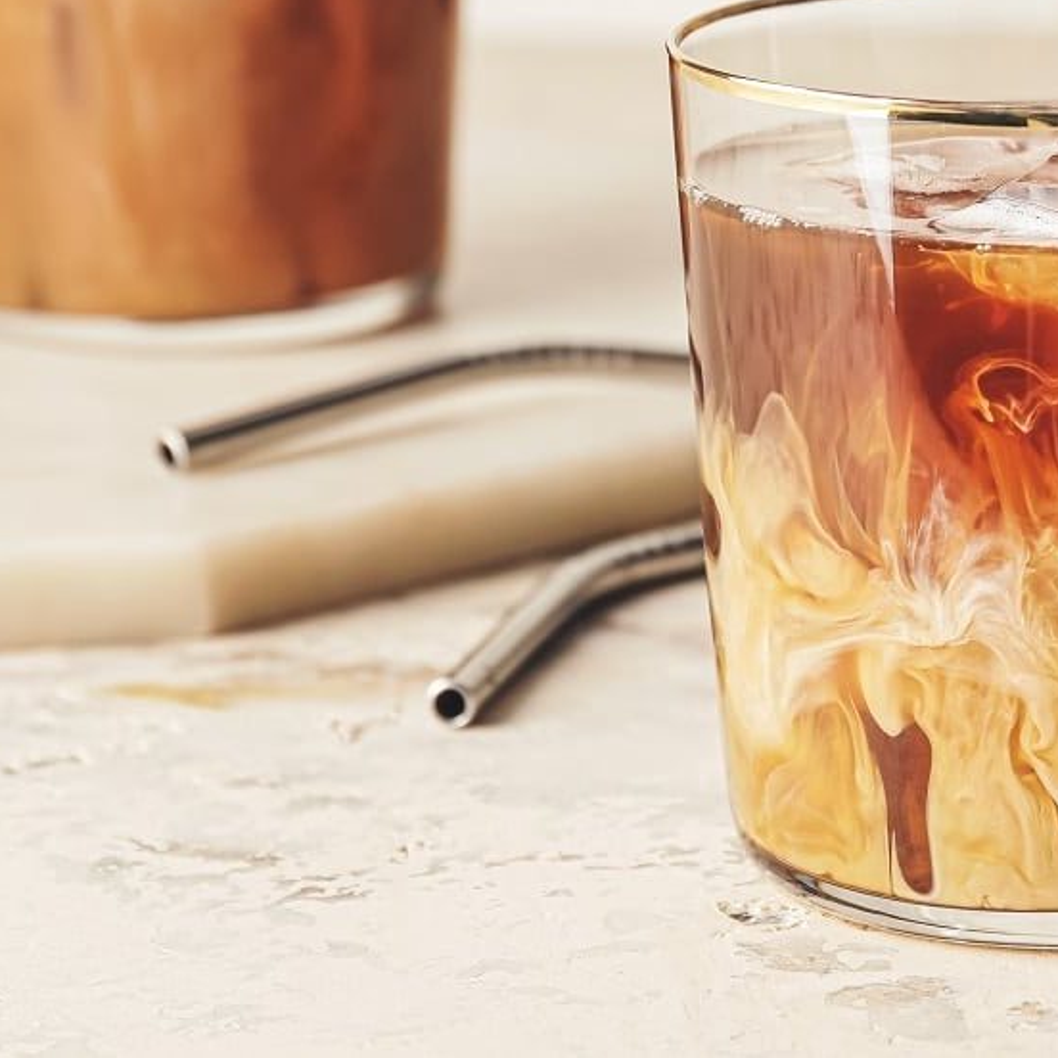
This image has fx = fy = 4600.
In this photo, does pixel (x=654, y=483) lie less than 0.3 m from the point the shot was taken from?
no
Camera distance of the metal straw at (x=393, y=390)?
0.624 m
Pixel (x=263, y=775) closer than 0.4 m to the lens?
no
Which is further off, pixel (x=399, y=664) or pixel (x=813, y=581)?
pixel (x=399, y=664)
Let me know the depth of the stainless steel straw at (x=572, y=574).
0.569 m
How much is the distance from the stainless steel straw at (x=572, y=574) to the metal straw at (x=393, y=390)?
0.066 m
